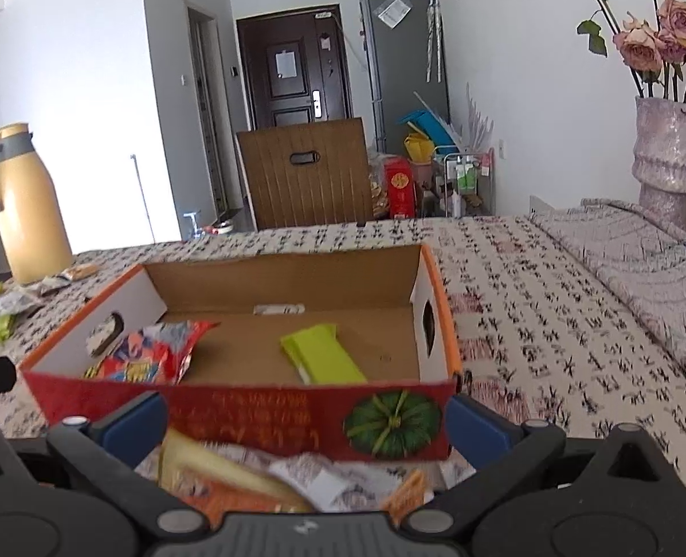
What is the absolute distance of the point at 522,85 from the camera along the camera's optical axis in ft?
4.680

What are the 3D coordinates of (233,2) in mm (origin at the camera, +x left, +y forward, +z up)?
(1154, 3959, 3122)

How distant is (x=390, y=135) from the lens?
296.5 centimetres

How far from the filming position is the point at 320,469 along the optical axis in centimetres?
20.6

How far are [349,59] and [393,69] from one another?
176.6 centimetres

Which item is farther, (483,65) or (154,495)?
(483,65)

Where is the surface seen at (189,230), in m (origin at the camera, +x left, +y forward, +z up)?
(1.117, 2.974, 0.361)

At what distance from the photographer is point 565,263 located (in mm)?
523

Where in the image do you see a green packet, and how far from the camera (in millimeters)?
(321, 352), 342 millimeters

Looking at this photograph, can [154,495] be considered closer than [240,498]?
Yes

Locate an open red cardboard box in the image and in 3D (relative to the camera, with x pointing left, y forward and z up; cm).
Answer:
[261,415], at (4.8, 24.3, -8.2)

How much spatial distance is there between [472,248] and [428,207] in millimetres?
1598

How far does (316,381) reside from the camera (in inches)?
12.21

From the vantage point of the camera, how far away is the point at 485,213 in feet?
6.889

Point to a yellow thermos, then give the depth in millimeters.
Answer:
(26, 203), 612 millimeters

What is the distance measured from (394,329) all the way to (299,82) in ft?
15.146

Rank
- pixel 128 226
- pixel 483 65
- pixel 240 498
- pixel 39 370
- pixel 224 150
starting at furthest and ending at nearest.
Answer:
pixel 224 150
pixel 128 226
pixel 483 65
pixel 39 370
pixel 240 498

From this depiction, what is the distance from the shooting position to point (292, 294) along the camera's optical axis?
0.459 meters

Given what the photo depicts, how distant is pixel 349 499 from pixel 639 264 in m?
0.519

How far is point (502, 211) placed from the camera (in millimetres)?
1898
